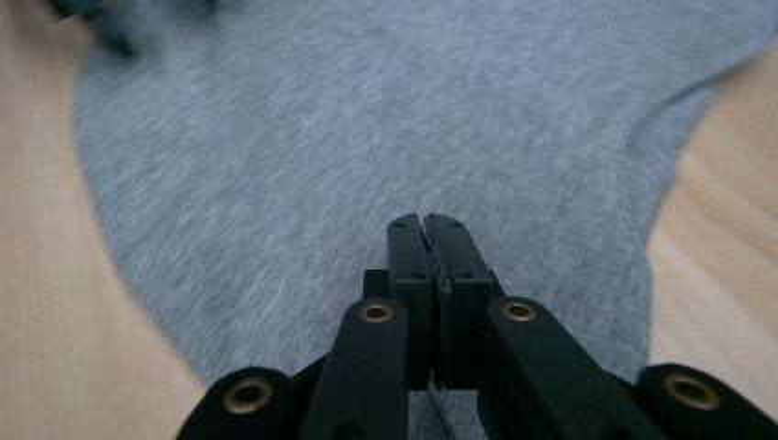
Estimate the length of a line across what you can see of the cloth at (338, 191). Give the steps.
True size: about 18.1 cm
Endpoints: (92, 191), (665, 191)
Apparent size = 665 - 92 = 573 px
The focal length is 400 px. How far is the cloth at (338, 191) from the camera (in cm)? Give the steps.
Depth = focal length * true size / apparent size = 400 * 18.1 / 573 = 12.6 cm
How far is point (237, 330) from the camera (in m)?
0.107
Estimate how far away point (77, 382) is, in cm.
10.6
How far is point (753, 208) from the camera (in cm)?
12.1
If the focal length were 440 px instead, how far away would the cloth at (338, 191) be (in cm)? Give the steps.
Depth = focal length * true size / apparent size = 440 * 18.1 / 573 = 13.9 cm
